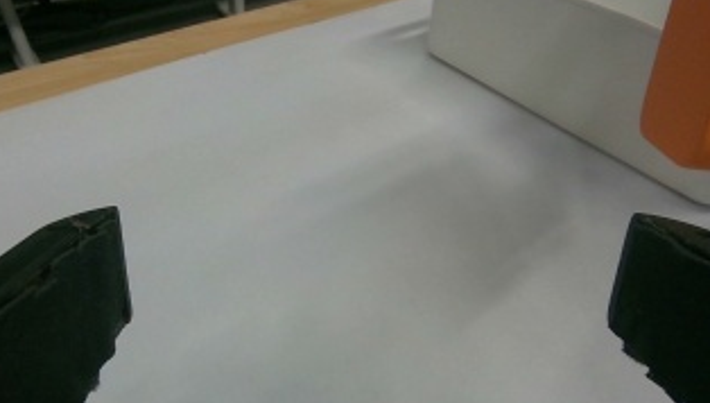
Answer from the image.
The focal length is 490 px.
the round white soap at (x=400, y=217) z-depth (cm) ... not in this picture
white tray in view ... yep
